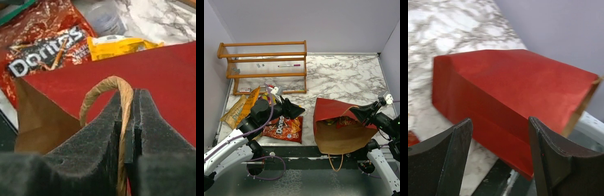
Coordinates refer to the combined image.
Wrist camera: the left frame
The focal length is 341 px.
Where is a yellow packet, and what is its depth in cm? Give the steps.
Position in the image: (115, 46)
Edges: (88, 49), (154, 42)
Apparent size = sqrt((154 - 88)**2 + (49 - 42)**2) = 66 px
Real size ~ 10.2 cm
Distance from the camera = focal length * real size / apparent size = 341 * 10.2 / 66 = 52.7 cm
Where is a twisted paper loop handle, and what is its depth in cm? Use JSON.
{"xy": [126, 96], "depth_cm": 12.8}
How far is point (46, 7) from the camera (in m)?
0.569
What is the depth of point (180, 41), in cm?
57.1
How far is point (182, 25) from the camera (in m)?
0.591
